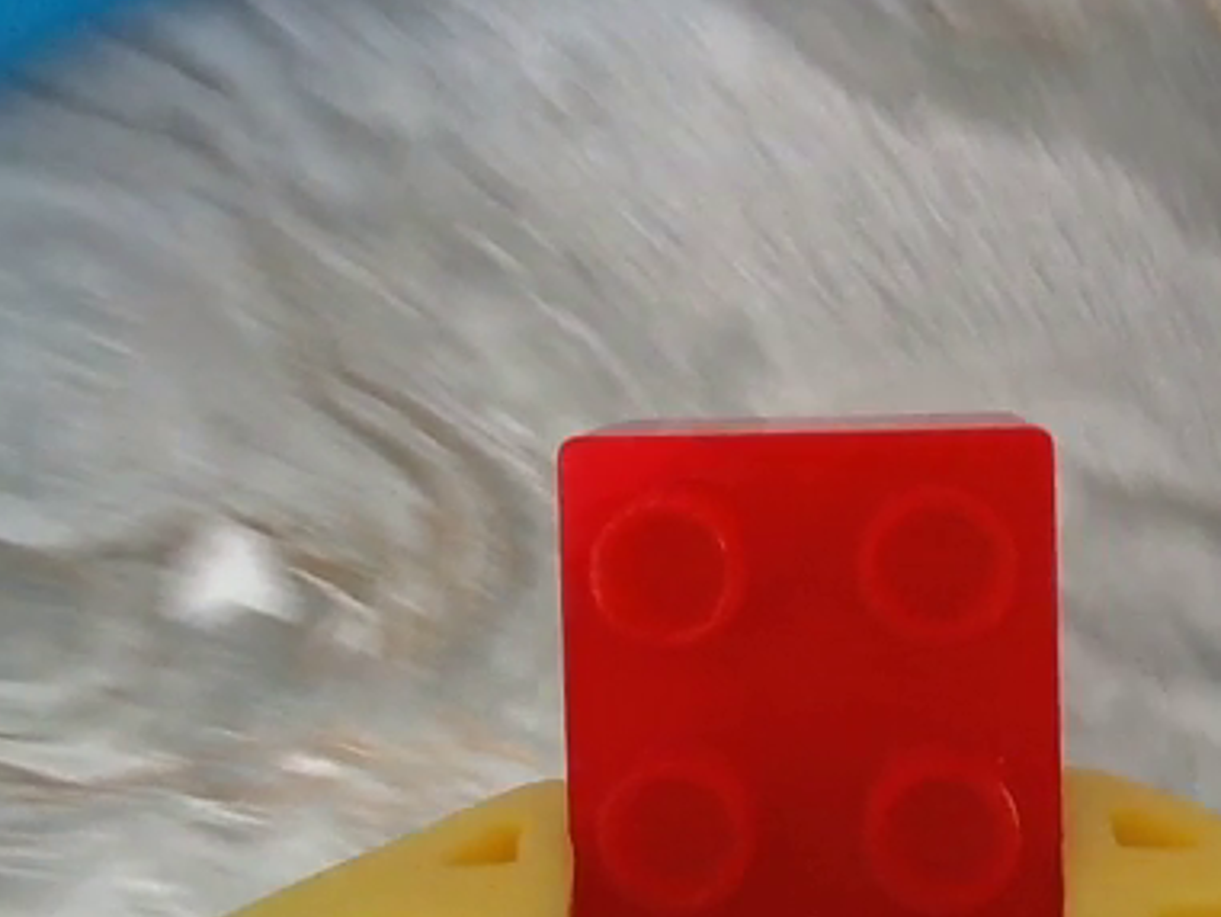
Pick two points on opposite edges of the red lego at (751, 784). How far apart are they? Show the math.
Physical size: about 2.8 cm
Endpoints: (573, 788), (1060, 779)
Apparent size = sqrt((1060 - 573)^2 + (788 - 779)^2) = 487 px
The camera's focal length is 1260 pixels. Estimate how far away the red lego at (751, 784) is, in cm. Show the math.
Distance = focal length * physical size / apparent size = 1260 * 2.8 / 487 = 7.2 cm
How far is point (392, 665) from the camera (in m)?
0.21
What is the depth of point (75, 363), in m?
0.24
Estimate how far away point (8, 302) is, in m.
0.25
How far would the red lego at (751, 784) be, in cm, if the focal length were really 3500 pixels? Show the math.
Distance = focal length * physical size / apparent size = 3500 * 2.8 / 487 = 20.1 cm
